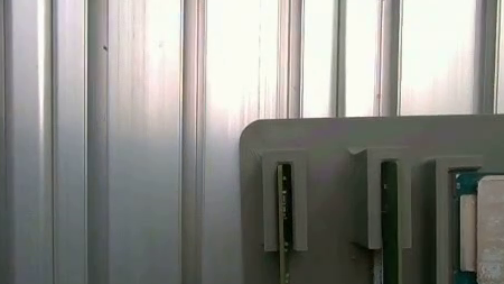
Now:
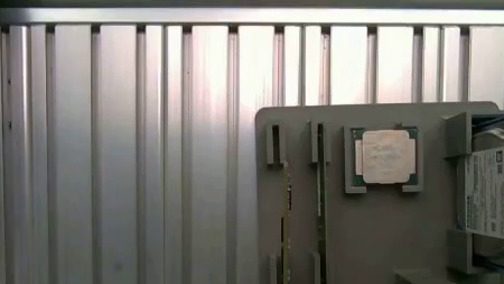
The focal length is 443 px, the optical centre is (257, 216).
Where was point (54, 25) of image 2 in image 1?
out of view
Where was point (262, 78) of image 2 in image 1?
[256, 55]
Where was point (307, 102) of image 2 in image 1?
[350, 104]
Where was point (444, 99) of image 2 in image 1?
out of view
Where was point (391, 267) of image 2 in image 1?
out of view
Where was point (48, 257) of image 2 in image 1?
out of view
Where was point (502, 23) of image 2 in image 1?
out of view
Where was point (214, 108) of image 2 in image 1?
[155, 114]
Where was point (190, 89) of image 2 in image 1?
[106, 78]
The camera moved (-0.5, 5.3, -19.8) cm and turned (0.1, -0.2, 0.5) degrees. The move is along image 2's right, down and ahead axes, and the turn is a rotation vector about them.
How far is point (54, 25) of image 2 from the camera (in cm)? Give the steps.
Match in image 1: out of view, so can't triangulate
Depth by eye ≈ 37.8 cm
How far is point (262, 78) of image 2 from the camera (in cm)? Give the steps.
Match in image 1: (256, 55)
Lens distortion: small
With the camera's turn undone = (256, 55) rotated by (-0.1, 0.2, -0.5) degrees = (256, 56)
Shift in y = 56 - 78 = -22 px
Pixels from centre = 56 - 216 = -160 px
Depth = (focal length * move down - pixels from centre * move ahead) / shift = (443 * 5.3 - (-160) * (-19.8)) / (-22) = (2347.9 - 3168) / (-22) = -820.1 / (-22) = 37.3 cm
